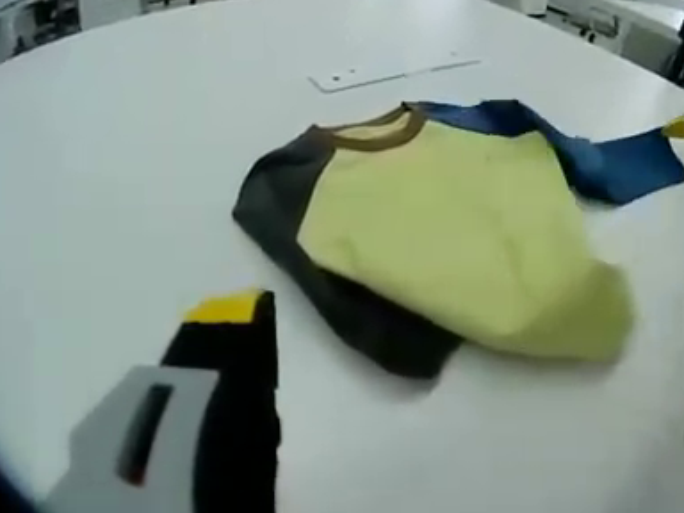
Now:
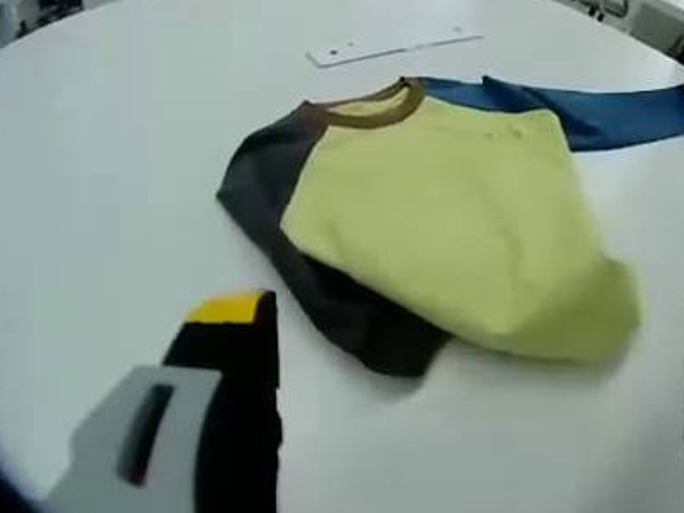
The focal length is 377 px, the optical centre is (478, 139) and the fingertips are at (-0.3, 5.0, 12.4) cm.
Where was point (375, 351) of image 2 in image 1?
[390, 353]
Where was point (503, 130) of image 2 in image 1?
[500, 152]
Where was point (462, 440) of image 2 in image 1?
[475, 436]
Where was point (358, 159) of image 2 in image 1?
[366, 179]
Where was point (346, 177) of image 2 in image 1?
[356, 196]
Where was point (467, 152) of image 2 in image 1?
[467, 172]
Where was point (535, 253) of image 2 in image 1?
[534, 263]
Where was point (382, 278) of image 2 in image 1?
[394, 288]
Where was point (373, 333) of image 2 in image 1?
[387, 338]
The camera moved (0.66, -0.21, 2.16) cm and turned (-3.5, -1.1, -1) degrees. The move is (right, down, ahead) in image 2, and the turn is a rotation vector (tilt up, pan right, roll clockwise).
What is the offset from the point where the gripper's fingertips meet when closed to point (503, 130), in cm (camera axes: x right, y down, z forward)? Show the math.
Match in image 1: (500, 152)
Lens distortion: small
Without the rotation = (500, 152) rotated by (3.5, 1.1, 1) degrees = (507, 129)
Shift in x = 507 - 503 = 4 px, too small to triangulate
Estimated depth ≈ 38.5 cm
Right of the camera = (x - centre x) · depth / focal length = (503 - 478) · 38.5 / 377 = 2.6 cm
Down from the camera = (y - centre y) · depth / focal length = (130 - 139) · 38.5 / 377 = -0.9 cm
From the fingertips = (right, down, depth) - fingertips = (2.6, -0.9, 38.5) - (-0.3, 5.0, 12.4) = (2.9, -5.9, 26.1) cm
Would the fingertips close on that exact spot? no
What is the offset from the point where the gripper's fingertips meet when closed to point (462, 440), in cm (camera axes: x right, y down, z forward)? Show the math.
Match in image 1: (475, 436)
Lens distortion: large, but it mostly cancels out here
Without the rotation = (475, 436) rotated by (3.5, 1.1, 1) degrees = (477, 400)
Shift in y = 400 - 440 = -40 px
Pixels from centre = 400 - 139 = 261 px
Depth = (focal length · move down - pixels from centre · move ahead) / shift = (377 · (-0.21) - 261 · 2.16) / (-40) = (-79.17 - 563.76) / (-40) = -642.93 / (-40) = 16.1 cm
Right of the camera ≈ -0.9 cm
Down from the camera ≈ 16.9 cm
From the fingertips = (right, down, depth) - fingertips = (-0.9, 16.9, 16.1) - (-0.3, 5.0, 12.4) = (-0.6, 11.9, 3.7) cm
Would the fingertips close on that exact spot? no
